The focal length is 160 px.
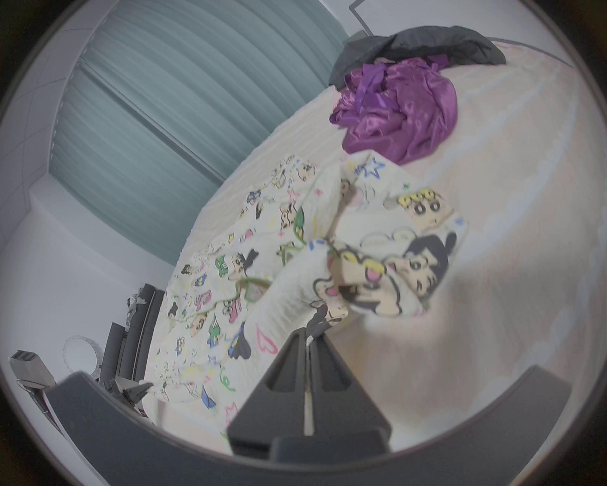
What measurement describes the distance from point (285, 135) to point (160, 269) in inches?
95.60

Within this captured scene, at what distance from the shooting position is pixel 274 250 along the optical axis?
18.4cm

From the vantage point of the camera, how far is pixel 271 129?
1206mm

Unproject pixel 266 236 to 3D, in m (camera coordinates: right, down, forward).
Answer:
(-0.047, -0.009, 0.209)

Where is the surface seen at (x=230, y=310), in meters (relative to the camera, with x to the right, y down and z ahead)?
(-0.095, 0.089, 0.196)

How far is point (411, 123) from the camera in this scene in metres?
0.14

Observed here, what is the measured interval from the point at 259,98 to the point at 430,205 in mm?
1517

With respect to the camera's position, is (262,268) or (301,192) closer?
(262,268)

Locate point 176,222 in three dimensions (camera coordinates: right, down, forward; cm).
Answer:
(-145.2, -23.0, 159.3)

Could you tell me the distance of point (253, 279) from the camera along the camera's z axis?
0.530 feet

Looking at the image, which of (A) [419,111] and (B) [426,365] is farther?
(A) [419,111]

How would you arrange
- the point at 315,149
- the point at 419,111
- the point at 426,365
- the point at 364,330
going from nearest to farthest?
the point at 426,365 < the point at 364,330 < the point at 419,111 < the point at 315,149

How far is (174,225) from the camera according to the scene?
5.266ft

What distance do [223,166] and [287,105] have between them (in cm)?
77.7

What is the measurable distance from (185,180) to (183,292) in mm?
1456

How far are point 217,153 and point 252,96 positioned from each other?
1.900ft

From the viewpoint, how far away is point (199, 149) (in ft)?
3.87

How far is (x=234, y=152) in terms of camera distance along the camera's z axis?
1275 millimetres

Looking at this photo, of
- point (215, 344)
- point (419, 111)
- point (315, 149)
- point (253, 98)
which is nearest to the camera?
point (419, 111)

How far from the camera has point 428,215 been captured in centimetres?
9.8

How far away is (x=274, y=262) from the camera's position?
173mm

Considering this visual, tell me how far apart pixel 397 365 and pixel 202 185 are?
1.80 m

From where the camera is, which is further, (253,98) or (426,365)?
(253,98)
